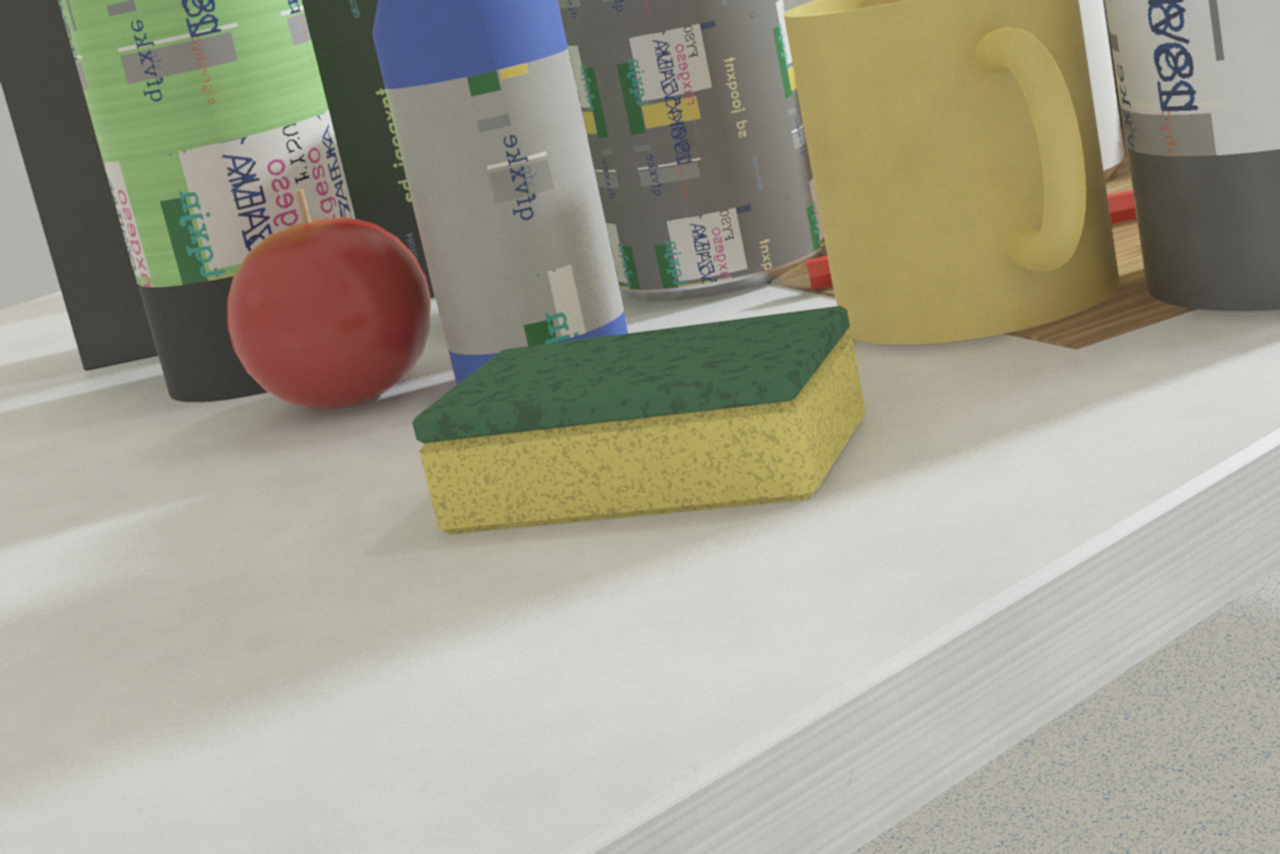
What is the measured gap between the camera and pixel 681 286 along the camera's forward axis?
644 millimetres

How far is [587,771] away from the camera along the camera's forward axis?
319 mm

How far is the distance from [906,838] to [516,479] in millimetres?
1769

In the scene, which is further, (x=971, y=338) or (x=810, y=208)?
(x=810, y=208)

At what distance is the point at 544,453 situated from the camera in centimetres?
44.2

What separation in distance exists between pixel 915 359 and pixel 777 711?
212 mm

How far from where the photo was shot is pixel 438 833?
12.16 inches

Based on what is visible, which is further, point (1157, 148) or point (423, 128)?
point (423, 128)

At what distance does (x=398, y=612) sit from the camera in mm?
413

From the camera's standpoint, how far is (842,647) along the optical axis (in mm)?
347

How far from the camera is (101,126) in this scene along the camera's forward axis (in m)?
0.64

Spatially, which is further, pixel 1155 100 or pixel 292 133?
pixel 292 133

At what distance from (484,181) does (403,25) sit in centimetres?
4.8

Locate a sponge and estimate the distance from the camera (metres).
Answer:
(644,423), 0.433 metres

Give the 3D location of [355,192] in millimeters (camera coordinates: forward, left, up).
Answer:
(741, 106, 88)

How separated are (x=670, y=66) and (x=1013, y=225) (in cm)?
15.0

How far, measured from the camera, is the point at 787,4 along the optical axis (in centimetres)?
419.5

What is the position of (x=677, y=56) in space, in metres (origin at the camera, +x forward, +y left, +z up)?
(0.622, -0.012, 0.116)
